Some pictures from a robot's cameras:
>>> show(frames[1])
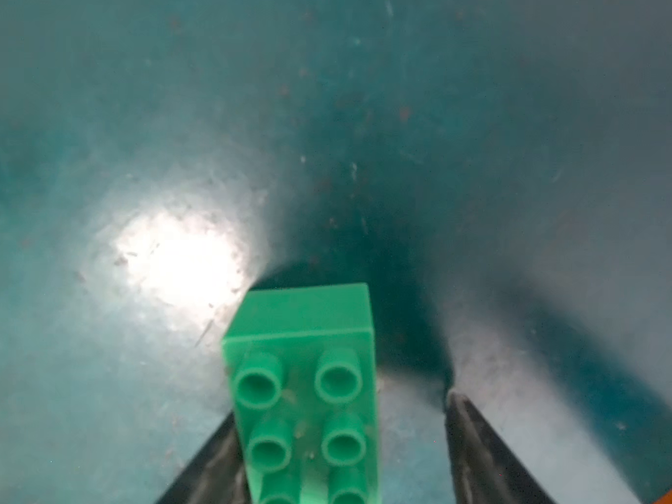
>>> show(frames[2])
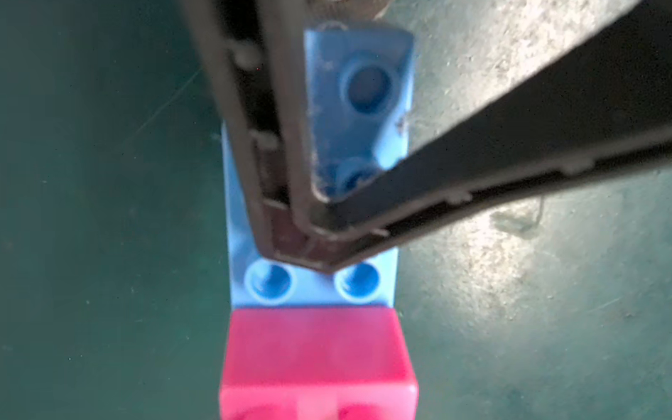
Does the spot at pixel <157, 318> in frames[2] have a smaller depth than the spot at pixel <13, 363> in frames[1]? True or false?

false

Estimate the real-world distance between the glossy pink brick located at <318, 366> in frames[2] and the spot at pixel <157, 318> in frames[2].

11.8 cm

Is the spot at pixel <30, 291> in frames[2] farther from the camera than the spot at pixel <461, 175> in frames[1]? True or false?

true

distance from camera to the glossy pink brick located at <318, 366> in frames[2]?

7.9 cm

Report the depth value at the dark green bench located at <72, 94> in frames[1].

7.3 cm

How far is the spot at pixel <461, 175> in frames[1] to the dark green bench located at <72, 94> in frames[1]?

9.1 cm

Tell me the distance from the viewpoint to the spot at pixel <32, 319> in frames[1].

9.1 cm

